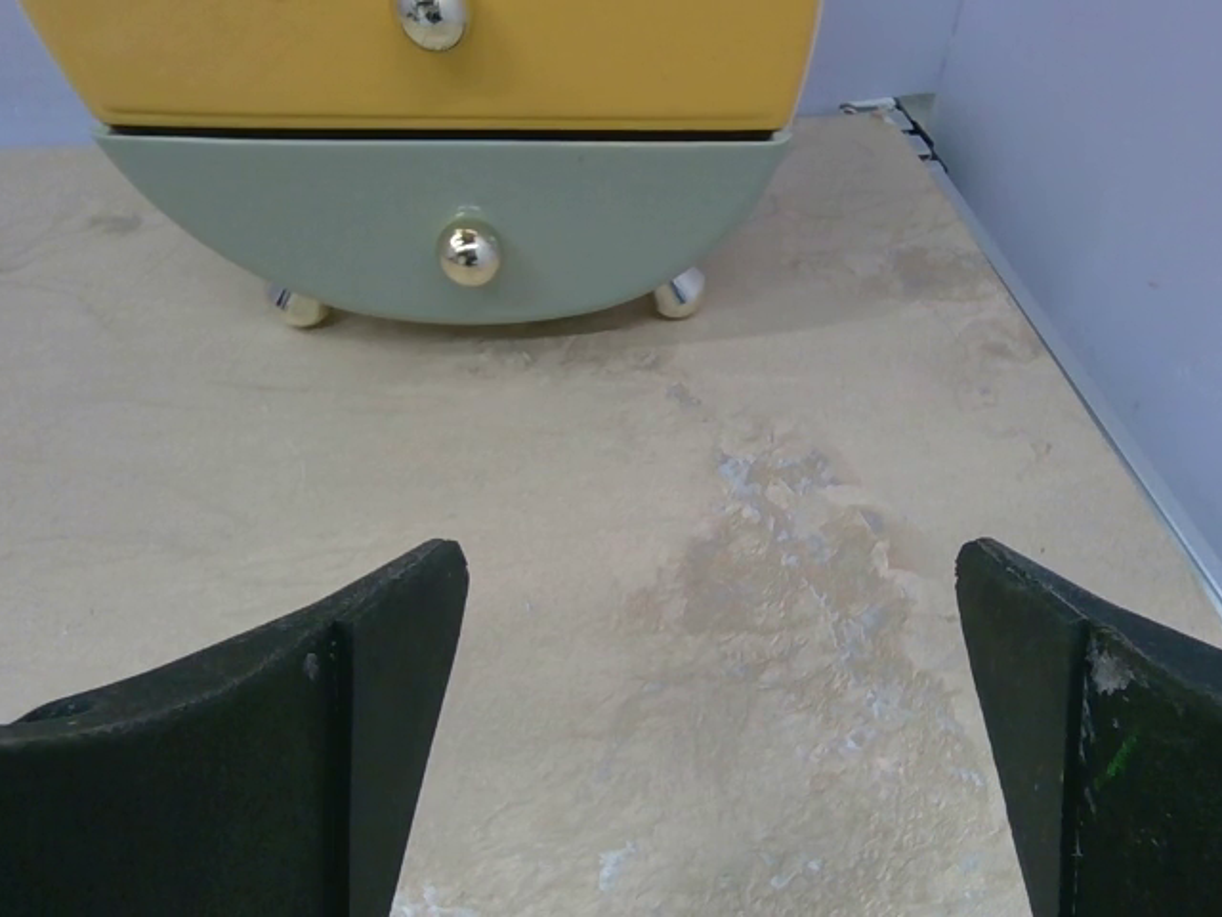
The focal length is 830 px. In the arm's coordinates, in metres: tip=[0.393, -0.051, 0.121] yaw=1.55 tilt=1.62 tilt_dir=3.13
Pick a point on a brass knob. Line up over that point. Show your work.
Brass knob: pixel (468, 247)
Going straight down, the gripper lands at: (692, 786)
Gap right in the picture ≈ -0.081 m
Gap up in the picture ≈ 0.153 m
Picture right, in the arm's axes = (cos(yaw), sin(yaw)) = (cos(1.55), sin(1.55)) = (0.021, 1.000)
Picture up, in the arm's axes = (-sin(yaw), cos(yaw)) = (-1.000, 0.021)
Move = gap right × picture right + gap up × picture up = -0.081 × (0.021, 1.000) + 0.153 × (-1.000, 0.021) = (-0.155, -0.078) m
Target = tip + move = (0.393, -0.051) + (-0.155, -0.078) = (0.238, -0.129) m
Distance to move = √((-0.155)² + (-0.078)²) = 0.174 m
Already lined up (within 0.02 m)? 0.174 ≥ 0.02, so no
